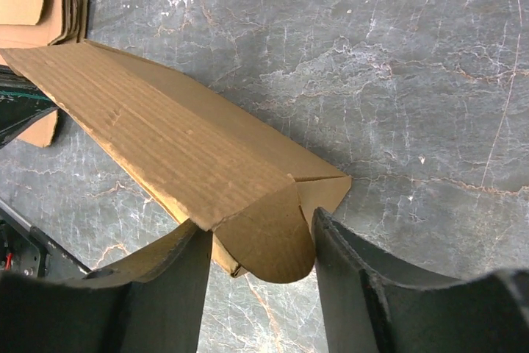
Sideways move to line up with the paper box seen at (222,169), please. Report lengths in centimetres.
Left 1.6 centimetres
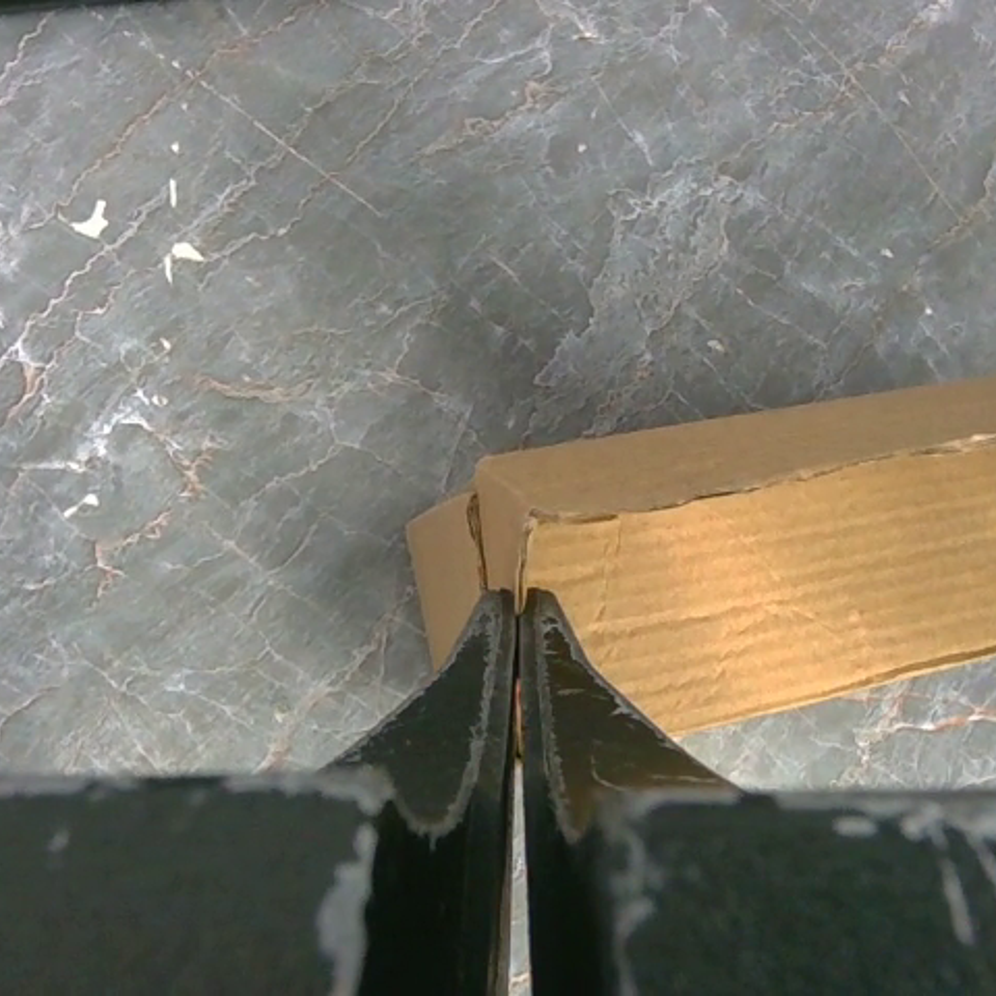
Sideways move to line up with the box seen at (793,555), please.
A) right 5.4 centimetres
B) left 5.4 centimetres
A
